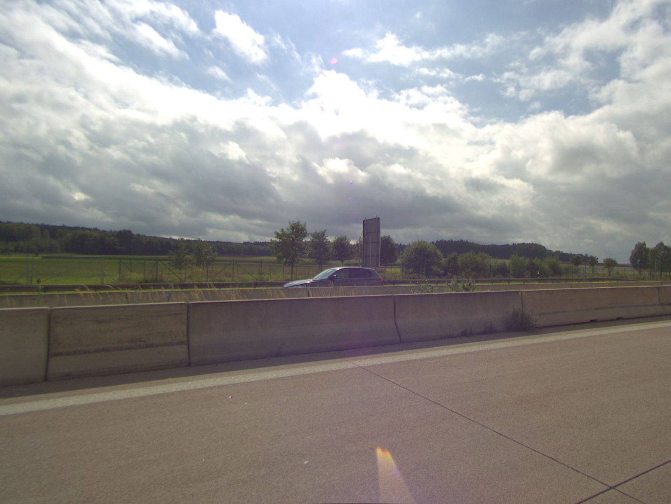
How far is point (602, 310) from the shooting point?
10333 mm

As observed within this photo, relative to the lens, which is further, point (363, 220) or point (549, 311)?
point (363, 220)

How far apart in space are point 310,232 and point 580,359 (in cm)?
5749

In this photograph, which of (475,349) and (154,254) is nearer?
(475,349)

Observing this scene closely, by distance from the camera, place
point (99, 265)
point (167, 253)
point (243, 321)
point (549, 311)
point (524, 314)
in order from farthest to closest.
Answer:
point (167, 253), point (99, 265), point (549, 311), point (524, 314), point (243, 321)

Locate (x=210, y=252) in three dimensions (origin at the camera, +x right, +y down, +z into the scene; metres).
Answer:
(-14.94, 0.08, 50.77)

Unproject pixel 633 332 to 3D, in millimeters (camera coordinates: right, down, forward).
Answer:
(6071, 1573, 8038)

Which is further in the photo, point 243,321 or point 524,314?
point 524,314

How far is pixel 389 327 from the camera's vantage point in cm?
729

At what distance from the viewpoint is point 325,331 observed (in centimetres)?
673

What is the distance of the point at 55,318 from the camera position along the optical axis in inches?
206

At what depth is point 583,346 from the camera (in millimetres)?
6743

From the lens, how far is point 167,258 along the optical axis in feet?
157

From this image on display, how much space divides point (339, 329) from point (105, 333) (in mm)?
3336

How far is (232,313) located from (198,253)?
151 ft

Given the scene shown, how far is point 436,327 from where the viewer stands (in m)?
7.75

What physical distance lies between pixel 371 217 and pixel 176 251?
25792 millimetres

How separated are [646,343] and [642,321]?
3.20m

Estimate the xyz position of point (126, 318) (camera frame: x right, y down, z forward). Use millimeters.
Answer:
(-2734, 836, 5573)

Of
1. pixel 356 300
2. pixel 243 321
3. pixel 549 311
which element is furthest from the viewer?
pixel 549 311

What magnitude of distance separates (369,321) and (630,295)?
8.68m

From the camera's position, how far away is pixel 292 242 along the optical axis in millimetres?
55953

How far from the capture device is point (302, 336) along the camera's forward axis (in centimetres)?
654
